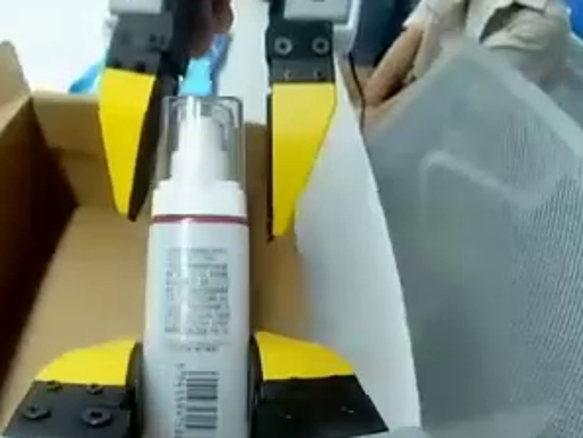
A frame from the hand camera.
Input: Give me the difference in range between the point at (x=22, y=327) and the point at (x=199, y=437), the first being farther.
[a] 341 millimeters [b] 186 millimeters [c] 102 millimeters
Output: c
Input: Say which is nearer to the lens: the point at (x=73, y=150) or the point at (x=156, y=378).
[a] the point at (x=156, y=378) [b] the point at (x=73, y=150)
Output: a
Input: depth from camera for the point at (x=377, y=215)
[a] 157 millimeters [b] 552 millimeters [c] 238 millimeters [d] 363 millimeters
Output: d
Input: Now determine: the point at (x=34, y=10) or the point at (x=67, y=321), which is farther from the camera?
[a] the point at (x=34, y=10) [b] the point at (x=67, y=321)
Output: a
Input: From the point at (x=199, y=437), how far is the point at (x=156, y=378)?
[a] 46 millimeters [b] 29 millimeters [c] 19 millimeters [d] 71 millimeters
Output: c
